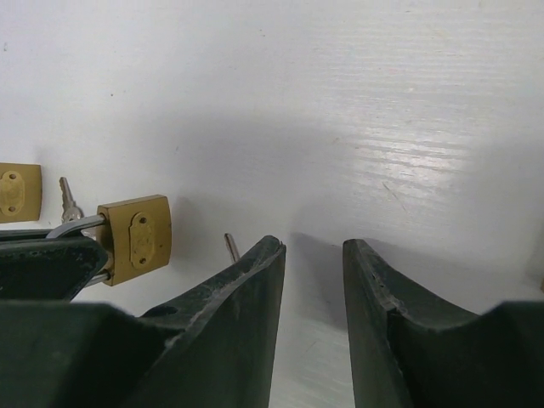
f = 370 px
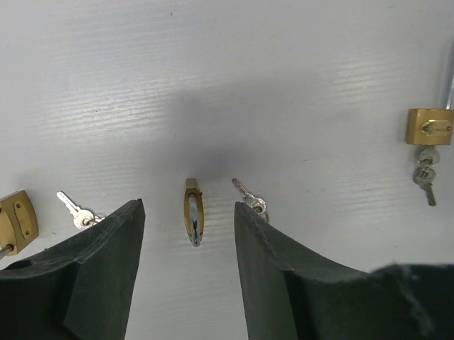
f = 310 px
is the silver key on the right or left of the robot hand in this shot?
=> Right.
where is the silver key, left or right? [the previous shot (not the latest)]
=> Left.
